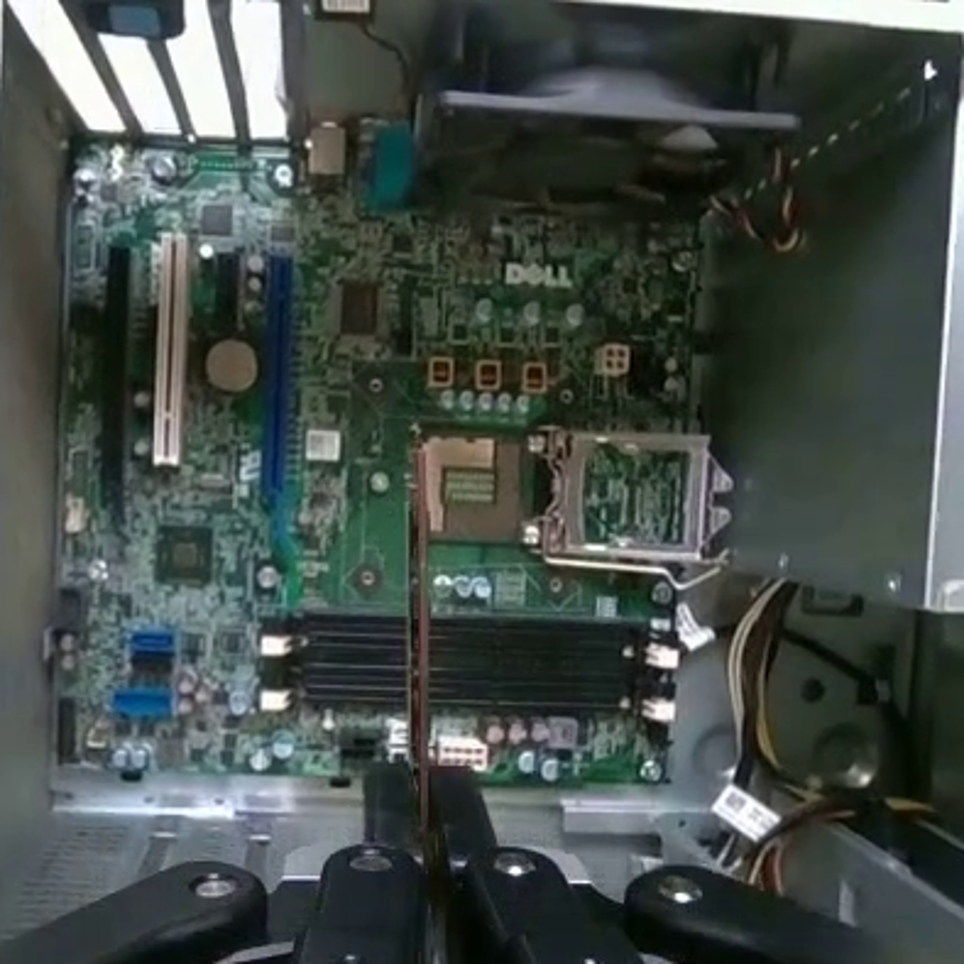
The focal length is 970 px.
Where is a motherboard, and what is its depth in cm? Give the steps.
Pixel: (287, 351)
Opposite edges: (62, 458), (707, 485)
Apparent size = √((707 − 62)² + (485 − 458)²) = 646 px
Actual size ≈ 24.7 cm
Depth = focal length × actual size / apparent size = 970 × 24.7 / 646 = 37.1 cm
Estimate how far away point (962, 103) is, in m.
0.240
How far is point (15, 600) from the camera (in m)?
0.327
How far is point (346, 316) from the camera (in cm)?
37.5
